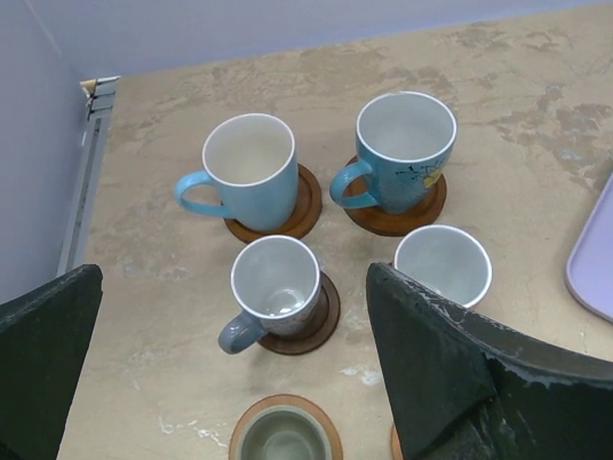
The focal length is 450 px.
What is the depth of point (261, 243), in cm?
36.0
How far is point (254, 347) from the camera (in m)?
0.41
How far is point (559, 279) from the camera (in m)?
0.40
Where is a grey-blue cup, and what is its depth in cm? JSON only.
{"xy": [247, 155], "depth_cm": 43.7}
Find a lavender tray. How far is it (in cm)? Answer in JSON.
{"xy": [592, 260], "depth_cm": 39.9}
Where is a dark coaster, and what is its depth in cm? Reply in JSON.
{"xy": [374, 220], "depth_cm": 44.9}
